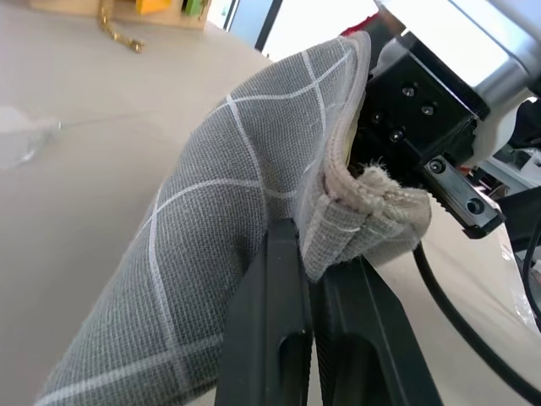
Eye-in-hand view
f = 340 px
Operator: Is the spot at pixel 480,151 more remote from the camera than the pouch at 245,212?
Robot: Yep.
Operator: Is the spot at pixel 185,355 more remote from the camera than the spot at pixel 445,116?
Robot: Nope.
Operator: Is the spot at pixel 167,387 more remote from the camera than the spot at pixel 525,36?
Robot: Nope.
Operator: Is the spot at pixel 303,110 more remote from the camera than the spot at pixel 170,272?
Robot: Yep.
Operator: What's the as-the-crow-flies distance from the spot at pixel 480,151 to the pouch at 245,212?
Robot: Roughly 98 mm.
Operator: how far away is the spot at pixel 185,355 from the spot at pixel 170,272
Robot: The distance is about 19 mm.
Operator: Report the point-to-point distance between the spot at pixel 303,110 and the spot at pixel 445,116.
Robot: I get 49 mm.
